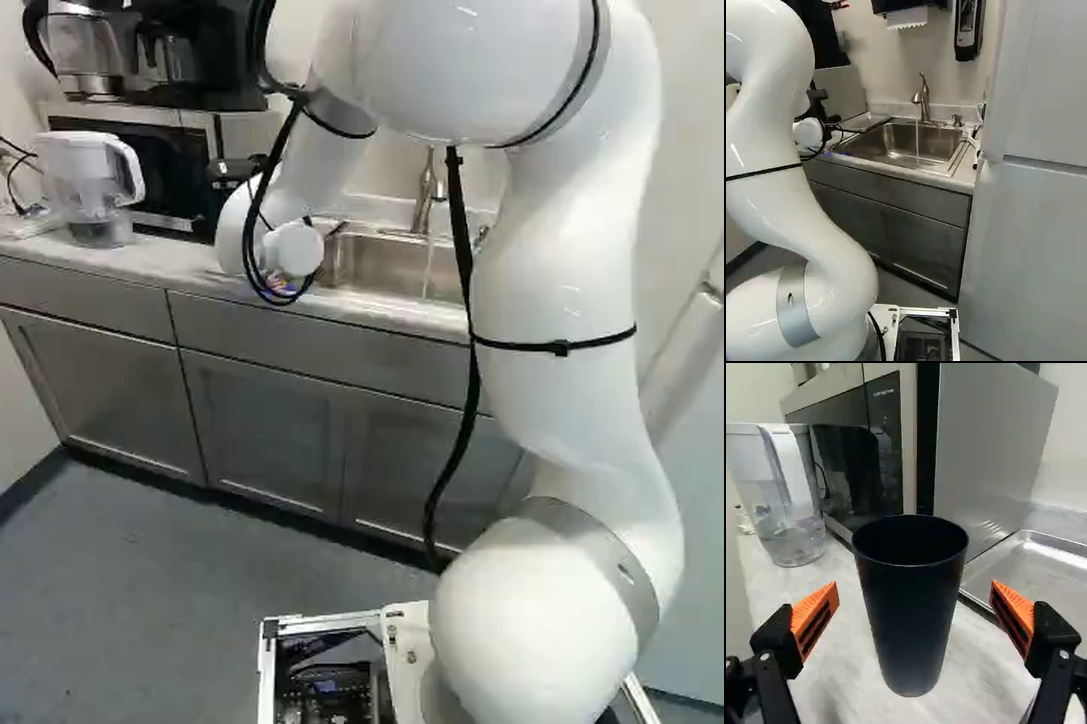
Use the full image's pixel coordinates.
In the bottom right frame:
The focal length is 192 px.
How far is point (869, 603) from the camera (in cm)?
13.9
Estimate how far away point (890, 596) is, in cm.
12.3
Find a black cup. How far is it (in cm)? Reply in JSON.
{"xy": [910, 616], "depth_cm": 13.1}
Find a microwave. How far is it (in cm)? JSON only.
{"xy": [986, 446], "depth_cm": 26.0}
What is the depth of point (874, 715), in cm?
17.9
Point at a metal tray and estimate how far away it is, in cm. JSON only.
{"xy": [1067, 575], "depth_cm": 35.5}
